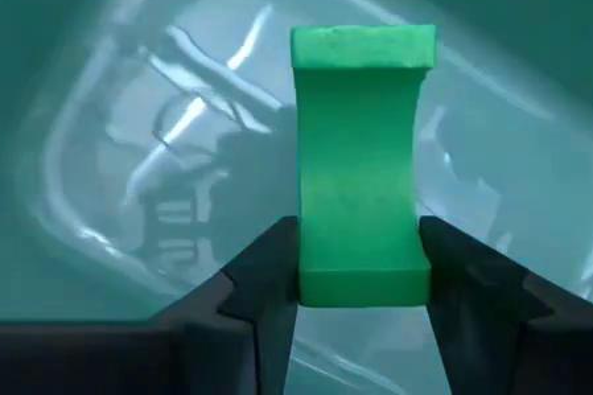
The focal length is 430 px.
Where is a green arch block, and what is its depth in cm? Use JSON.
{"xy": [362, 65], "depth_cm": 8.6}
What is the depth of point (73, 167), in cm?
16.4
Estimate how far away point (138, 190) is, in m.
0.168
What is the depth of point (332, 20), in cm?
17.9
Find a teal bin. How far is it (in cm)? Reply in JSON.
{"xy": [95, 168], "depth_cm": 16.5}
